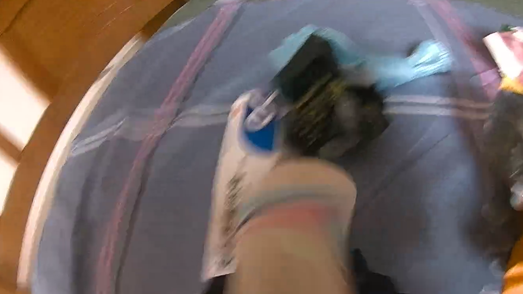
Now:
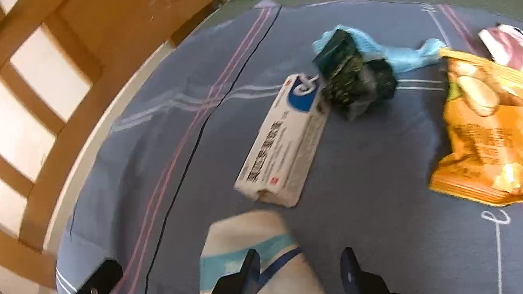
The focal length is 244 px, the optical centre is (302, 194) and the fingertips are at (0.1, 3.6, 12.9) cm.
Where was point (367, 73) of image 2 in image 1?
[346, 105]
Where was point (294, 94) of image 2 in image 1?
[247, 130]
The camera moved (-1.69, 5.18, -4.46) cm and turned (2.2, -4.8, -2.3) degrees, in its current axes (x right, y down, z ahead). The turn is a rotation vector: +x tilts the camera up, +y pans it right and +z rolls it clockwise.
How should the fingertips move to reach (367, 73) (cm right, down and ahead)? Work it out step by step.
Same point in image 1: (346, 105)
Lens distortion: too large to triangulate
Estimated depth ~ 16.9 cm
Right of the camera ~ 5.0 cm
Down from the camera ~ -9.5 cm
Offset = (right, down, depth) - fingertips = (5.0, -9.5, 16.9) - (0.1, 3.6, 12.9) = (4.9, -13.1, 4.0) cm
Between the fingers? no
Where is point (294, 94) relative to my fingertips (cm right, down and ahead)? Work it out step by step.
Same point in image 1: (247, 130)
Lens distortion: too large to triangulate
Estimated depth ~ 21.2 cm
Right of the camera ~ -0.8 cm
Down from the camera ~ -9.2 cm
Offset = (right, down, depth) - fingertips = (-0.8, -9.2, 21.2) - (0.1, 3.6, 12.9) = (-0.9, -12.8, 8.3) cm
Between the fingers? no
